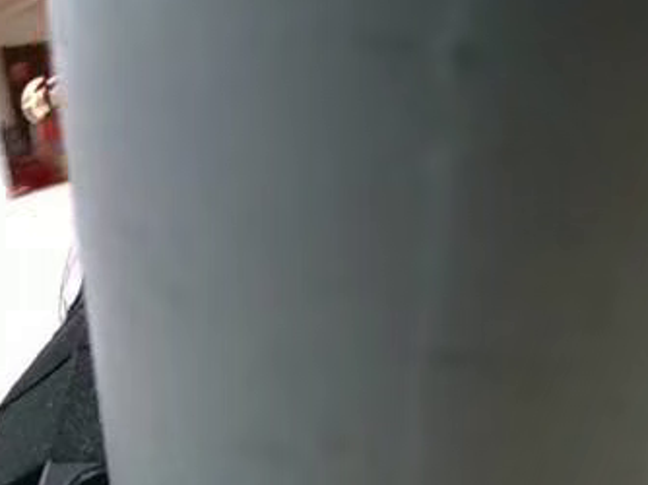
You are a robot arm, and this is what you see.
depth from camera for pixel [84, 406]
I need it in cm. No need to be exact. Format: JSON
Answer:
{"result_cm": 7}
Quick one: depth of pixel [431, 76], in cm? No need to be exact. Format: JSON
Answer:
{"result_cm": 4}
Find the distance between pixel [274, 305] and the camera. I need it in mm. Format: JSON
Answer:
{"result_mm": 50}
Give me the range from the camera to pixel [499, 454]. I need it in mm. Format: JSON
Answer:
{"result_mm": 56}
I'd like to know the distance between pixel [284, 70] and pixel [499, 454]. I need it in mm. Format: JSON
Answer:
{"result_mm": 30}
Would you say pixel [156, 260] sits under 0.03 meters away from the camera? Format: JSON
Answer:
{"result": false}
